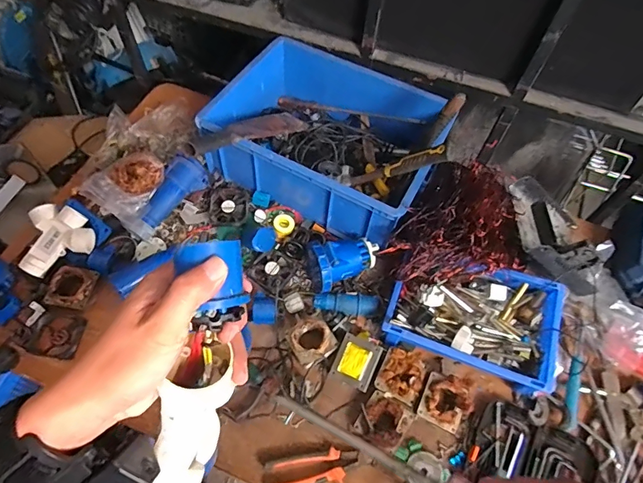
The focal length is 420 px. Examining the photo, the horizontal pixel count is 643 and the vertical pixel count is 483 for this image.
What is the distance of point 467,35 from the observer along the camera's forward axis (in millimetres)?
1035

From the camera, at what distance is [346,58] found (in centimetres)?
105.4

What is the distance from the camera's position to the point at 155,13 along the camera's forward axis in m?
1.776

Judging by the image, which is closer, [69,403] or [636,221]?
[69,403]

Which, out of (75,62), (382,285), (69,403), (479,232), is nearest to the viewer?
(69,403)

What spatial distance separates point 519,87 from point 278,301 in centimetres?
72.3

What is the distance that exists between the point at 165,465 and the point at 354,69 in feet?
3.213

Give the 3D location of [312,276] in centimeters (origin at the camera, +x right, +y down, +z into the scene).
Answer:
(-1.9, 7.6, 91.7)

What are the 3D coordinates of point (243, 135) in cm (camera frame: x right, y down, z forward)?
(-16.1, -21.8, 86.6)

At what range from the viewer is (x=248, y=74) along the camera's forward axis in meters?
0.974

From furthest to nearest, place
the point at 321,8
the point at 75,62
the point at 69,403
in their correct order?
1. the point at 75,62
2. the point at 321,8
3. the point at 69,403

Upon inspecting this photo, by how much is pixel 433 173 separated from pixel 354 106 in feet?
1.145

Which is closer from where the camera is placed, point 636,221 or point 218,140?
point 218,140

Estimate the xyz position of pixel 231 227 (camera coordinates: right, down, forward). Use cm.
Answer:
(-20.3, -3.2, 95.0)

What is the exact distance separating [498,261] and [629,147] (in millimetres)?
766

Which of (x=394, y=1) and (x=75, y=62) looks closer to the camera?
(x=394, y=1)

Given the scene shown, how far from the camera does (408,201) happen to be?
2.631ft

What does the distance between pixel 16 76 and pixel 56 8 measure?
70.2cm

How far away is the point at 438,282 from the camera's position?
33.02 inches

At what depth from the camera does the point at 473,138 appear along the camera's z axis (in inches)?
52.81

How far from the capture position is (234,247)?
0.277 meters

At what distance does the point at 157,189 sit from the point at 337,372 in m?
0.539

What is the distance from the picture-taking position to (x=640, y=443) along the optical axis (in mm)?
785
